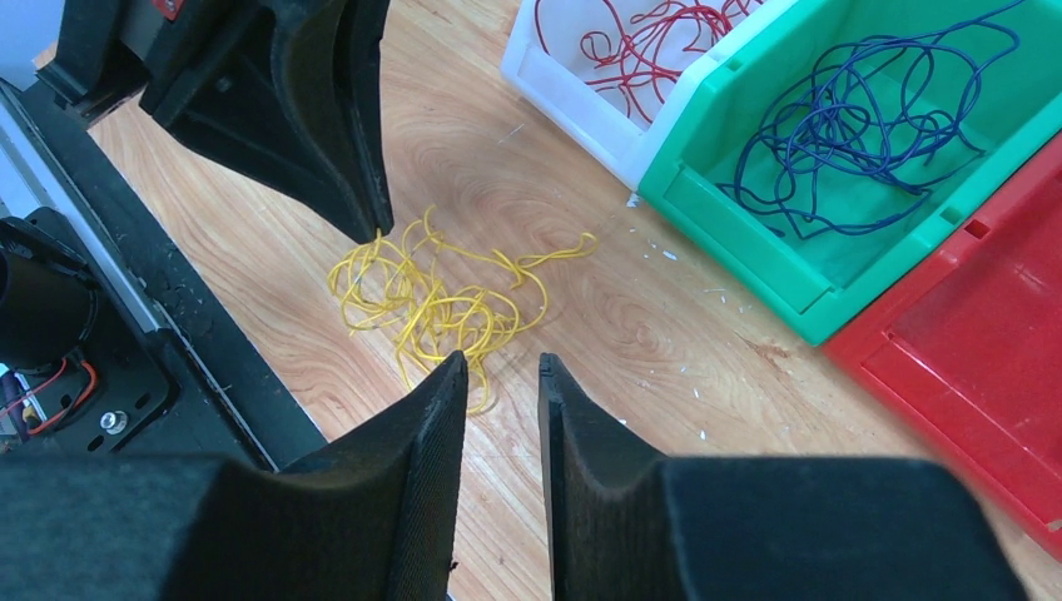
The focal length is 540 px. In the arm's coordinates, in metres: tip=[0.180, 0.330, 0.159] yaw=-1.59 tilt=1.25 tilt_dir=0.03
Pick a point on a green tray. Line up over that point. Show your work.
Green tray: pixel (794, 268)
Where the gripper would land: (558, 437)
Offset right in the image ≈ 0.117 m
Offset up in the image ≈ 0.068 m
Image right, in the arm's axes = (cos(yaw), sin(yaw)) = (cos(-1.59), sin(-1.59)) = (-0.019, -1.000)
Image up, in the arm's axes = (-sin(yaw), cos(yaw)) = (1.000, -0.019)
Move = offset right × image right + offset up × image up = 0.117 × (-0.019, -1.000) + 0.068 × (1.000, -0.019) = (0.066, -0.118) m
Goal = tip + move = (0.180, 0.330) + (0.066, -0.118) = (0.246, 0.212) m
Distance to move = √(0.066² + (-0.118)²) = 0.135 m
Lined up before moving (within 0.02 m)? 0.135 ≥ 0.02, so no
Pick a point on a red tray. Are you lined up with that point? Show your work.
Red tray: pixel (949, 347)
Where the gripper would land: (558, 437)
Offset right in the image ≈ 0.197 m
Offset up in the image ≈ 0.039 m
Image right, in the arm's axes = (cos(yaw), sin(yaw)) = (cos(-1.59), sin(-1.59)) = (-0.019, -1.000)
Image up, in the arm's axes = (-sin(yaw), cos(yaw)) = (1.000, -0.019)
Move = offset right × image right + offset up × image up = 0.197 × (-0.019, -1.000) + 0.039 × (1.000, -0.019) = (0.035, -0.198) m
Goal = tip + move = (0.180, 0.330) + (0.035, -0.198) = (0.215, 0.132) m
Distance to move = √(0.035² + (-0.198)²) = 0.201 m
Lined up (within 0.02 m)? 0.201 ≥ 0.02, so no
